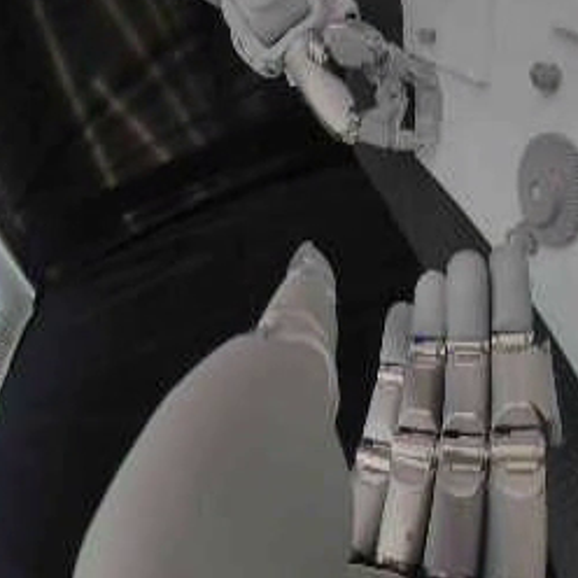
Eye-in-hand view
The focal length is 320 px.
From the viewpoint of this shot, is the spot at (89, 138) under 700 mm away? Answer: no
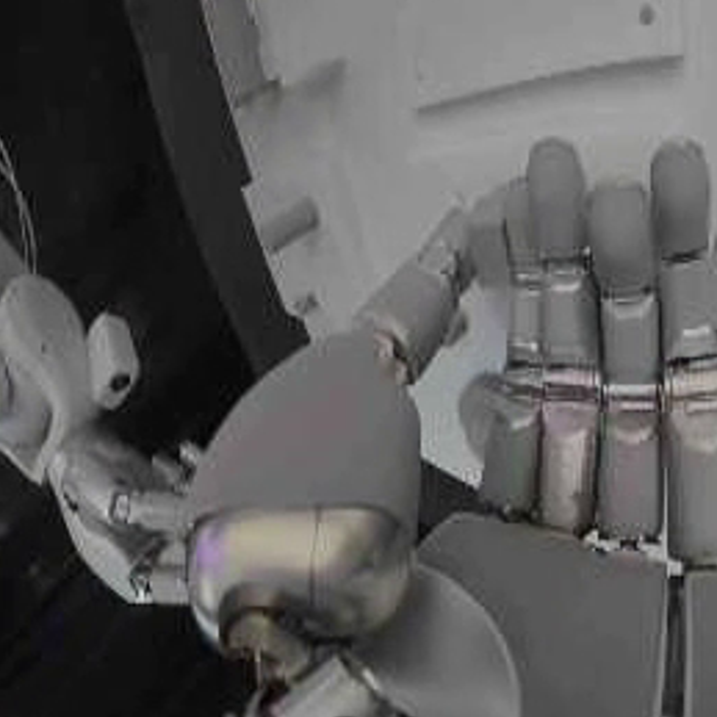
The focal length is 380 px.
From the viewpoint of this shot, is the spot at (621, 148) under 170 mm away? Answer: yes
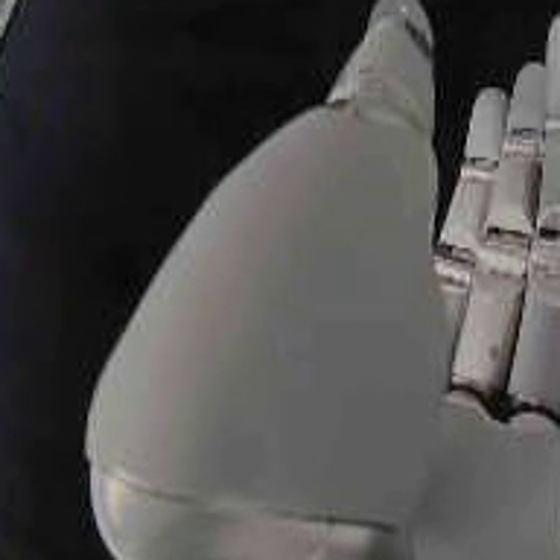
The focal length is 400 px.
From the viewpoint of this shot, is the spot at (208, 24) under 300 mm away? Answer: no
